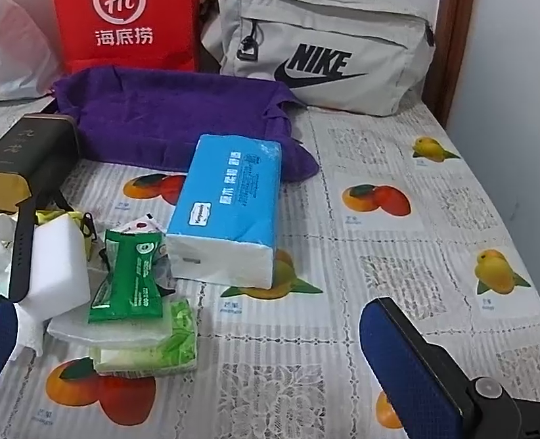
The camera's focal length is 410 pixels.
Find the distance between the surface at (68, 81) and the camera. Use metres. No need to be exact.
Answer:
About 0.55 metres
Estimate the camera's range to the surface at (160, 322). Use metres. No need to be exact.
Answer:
About 0.28 metres
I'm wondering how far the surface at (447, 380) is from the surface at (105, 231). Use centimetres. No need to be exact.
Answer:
About 35 centimetres
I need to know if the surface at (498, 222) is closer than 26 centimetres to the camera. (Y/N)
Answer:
N
